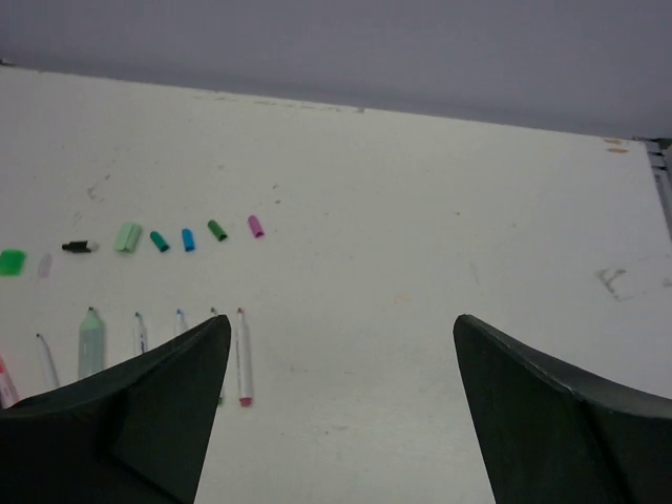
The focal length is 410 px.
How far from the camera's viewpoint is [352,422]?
0.432 meters

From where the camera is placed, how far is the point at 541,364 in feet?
0.316

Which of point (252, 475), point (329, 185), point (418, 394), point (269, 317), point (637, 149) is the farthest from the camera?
point (637, 149)

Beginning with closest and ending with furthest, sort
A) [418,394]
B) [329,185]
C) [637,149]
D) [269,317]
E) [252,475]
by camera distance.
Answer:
[252,475] → [418,394] → [269,317] → [329,185] → [637,149]

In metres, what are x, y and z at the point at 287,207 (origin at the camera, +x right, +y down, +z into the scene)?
(-0.078, -0.070, 0.568)

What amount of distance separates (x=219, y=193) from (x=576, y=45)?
1.721 ft

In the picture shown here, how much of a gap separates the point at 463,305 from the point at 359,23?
1.338 feet

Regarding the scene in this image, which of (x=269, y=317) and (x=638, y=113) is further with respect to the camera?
(x=638, y=113)

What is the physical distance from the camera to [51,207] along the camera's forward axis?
566mm

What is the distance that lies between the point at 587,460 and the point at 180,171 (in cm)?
62.0

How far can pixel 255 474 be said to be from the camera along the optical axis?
1.337ft

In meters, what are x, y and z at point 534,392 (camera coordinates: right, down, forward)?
(0.040, 0.028, 0.086)

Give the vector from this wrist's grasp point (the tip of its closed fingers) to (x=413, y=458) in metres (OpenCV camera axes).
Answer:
(0.071, 0.184, 0.266)

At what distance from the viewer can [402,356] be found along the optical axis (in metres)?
0.467

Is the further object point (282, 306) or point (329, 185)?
point (329, 185)

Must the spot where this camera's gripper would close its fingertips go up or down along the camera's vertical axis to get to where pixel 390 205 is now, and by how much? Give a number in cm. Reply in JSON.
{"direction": "up", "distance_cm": 9.1}

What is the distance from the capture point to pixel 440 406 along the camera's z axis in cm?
44.0

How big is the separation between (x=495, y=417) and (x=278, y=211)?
1.588 feet

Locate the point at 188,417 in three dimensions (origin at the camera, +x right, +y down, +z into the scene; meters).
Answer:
(-0.041, 0.042, 0.109)

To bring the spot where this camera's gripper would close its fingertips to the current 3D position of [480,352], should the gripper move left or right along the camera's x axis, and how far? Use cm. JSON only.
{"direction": "right", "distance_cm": 4.1}

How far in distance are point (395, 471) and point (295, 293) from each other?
0.735 feet

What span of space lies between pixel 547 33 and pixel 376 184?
0.298 m

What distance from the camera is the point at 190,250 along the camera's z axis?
20.96 inches

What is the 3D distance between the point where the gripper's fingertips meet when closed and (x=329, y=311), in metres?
0.347

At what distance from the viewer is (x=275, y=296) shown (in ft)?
1.647

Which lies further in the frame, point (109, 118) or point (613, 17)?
point (109, 118)

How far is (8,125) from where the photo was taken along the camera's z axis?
64.5cm
